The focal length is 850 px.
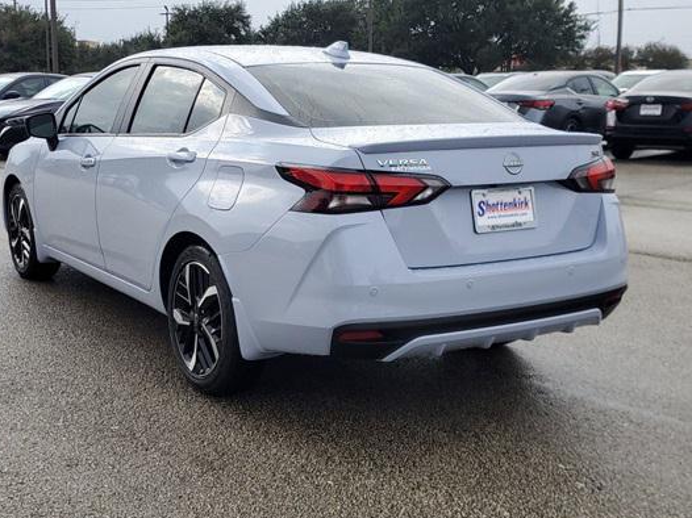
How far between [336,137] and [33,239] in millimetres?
3136

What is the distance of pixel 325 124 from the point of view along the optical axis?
11.7ft

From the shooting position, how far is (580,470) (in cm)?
324

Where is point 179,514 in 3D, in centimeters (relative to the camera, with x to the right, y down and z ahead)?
(-55, 85, 282)

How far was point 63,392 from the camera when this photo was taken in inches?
153

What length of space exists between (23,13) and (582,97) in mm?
54319

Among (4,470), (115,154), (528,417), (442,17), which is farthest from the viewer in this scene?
(442,17)

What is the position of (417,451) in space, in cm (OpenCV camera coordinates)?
(28, 75, 335)

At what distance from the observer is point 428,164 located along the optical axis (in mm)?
3184

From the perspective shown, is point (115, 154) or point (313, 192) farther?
point (115, 154)

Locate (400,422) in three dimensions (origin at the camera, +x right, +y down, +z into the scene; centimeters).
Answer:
(23, 69, 362)

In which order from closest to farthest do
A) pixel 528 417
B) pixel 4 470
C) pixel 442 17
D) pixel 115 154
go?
pixel 4 470 < pixel 528 417 < pixel 115 154 < pixel 442 17

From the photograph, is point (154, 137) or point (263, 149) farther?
point (154, 137)

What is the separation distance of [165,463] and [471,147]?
1674 mm

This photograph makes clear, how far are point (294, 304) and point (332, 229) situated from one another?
35cm

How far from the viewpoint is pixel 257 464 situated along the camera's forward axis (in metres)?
3.20

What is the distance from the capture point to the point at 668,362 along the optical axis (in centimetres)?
448

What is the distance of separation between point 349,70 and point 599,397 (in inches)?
77.9

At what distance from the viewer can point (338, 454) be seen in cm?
331

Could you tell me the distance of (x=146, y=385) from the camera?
3984 mm

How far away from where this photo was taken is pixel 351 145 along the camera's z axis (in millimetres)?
3171

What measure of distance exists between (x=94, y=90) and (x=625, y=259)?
323 centimetres

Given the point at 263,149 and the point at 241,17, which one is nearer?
the point at 263,149
